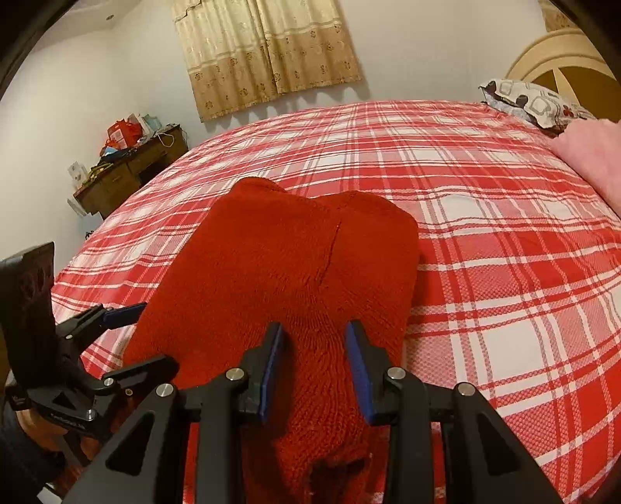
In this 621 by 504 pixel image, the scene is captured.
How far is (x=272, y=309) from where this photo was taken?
132 millimetres

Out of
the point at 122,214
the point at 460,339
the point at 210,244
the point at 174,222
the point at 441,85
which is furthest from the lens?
the point at 441,85

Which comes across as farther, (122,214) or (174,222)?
(122,214)

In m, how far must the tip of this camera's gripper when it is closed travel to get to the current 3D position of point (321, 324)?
0.012

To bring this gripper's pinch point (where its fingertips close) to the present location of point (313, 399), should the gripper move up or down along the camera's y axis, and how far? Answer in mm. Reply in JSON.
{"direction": "down", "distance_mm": 22}

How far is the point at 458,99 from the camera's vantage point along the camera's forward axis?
1.276 m

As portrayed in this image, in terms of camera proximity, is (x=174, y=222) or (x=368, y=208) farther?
(x=174, y=222)

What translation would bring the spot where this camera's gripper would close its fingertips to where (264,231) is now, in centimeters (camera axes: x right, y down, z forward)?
(-3.9, -6.4, 5.4)

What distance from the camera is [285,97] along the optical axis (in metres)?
1.604

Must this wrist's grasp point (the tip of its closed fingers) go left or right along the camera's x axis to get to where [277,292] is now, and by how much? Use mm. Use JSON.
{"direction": "left", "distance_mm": 22}

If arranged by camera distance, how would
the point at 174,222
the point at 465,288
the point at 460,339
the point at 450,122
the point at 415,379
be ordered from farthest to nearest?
1. the point at 450,122
2. the point at 174,222
3. the point at 465,288
4. the point at 460,339
5. the point at 415,379

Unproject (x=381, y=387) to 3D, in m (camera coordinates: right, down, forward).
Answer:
(0.023, 0.041, 0.072)

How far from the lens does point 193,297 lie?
150 mm

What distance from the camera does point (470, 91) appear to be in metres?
1.187

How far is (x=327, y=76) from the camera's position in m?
1.387

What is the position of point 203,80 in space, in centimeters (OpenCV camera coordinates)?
(-97.0, -165.0, 145.3)

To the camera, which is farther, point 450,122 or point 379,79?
point 379,79

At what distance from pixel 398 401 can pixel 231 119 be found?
2347 millimetres

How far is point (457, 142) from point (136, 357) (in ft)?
1.798

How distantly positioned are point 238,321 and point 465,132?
1.863 ft

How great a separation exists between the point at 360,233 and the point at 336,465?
140 millimetres

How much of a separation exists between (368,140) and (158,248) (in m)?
0.430

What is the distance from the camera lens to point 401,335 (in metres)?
0.116

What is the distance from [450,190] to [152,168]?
2347 mm

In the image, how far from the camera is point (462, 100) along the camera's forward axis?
1269mm

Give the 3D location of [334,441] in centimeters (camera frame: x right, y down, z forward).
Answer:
(0.9, 7.2, 7.9)

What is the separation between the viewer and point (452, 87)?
122.1cm
